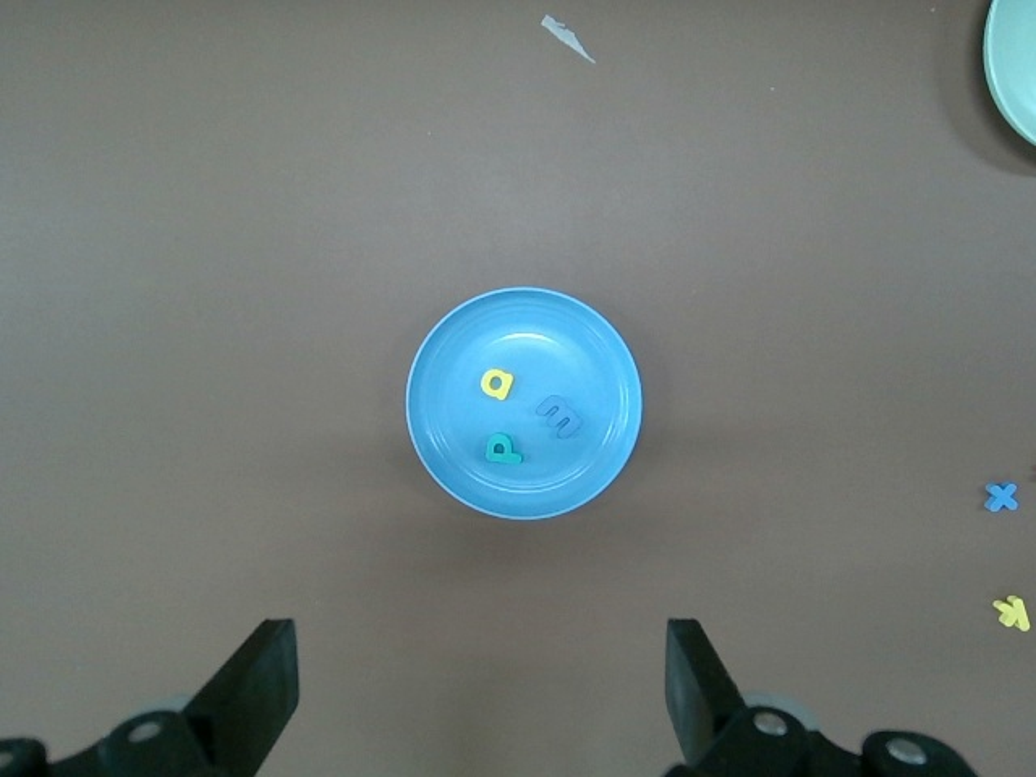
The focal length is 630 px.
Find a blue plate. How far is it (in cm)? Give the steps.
Location: (523, 387)
Opposite edges: (407, 403), (640, 403)
Size in the image = 640 - 407 = 233 px
True size: about 19.7 cm
Depth = focal length * true size / size in the image = 630 * 19.7 / 233 = 53.3 cm
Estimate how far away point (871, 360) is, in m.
0.543
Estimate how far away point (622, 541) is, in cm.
57.0
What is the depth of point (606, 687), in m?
0.589
